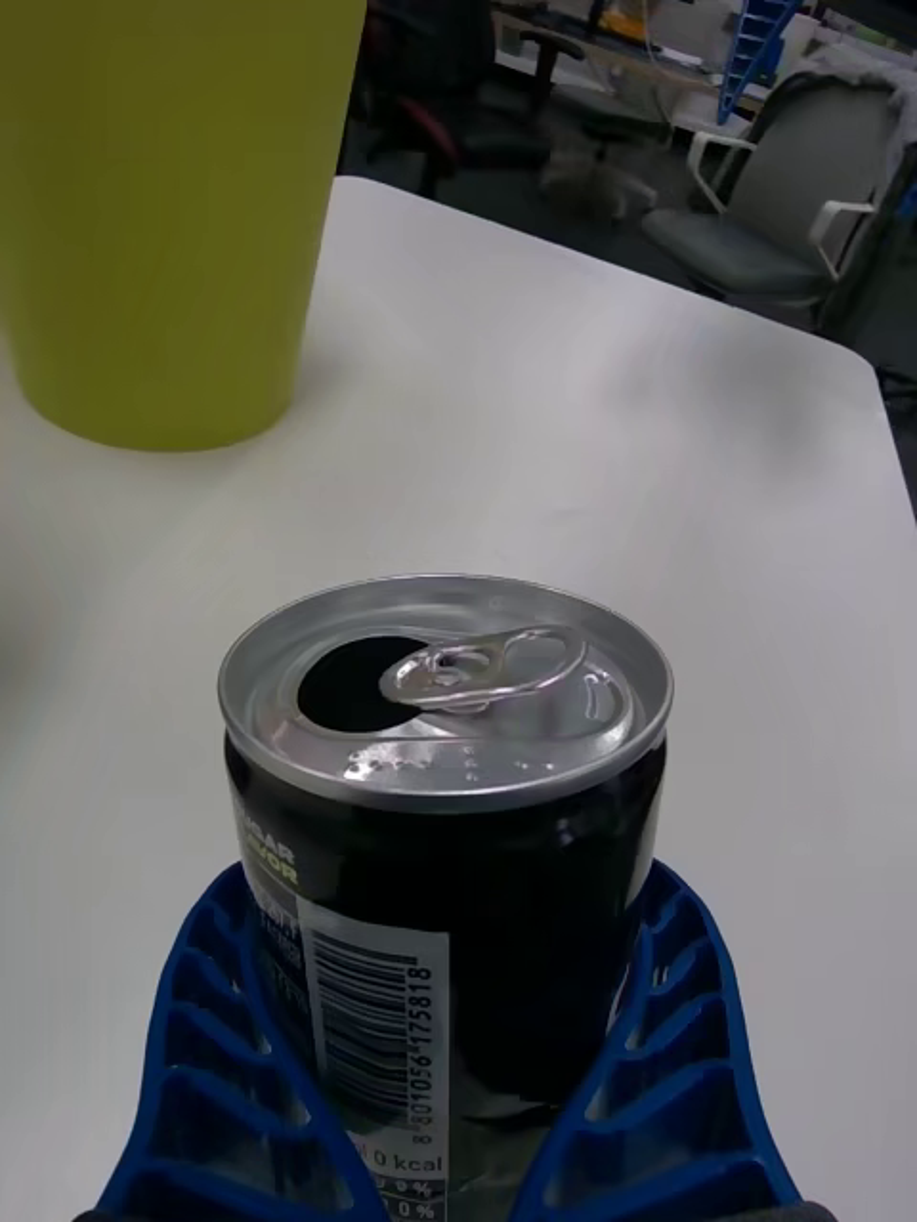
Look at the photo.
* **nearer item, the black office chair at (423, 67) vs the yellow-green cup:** yellow-green cup
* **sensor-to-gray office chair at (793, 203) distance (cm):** 207.2
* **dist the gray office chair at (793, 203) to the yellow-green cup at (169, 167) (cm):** 227.6
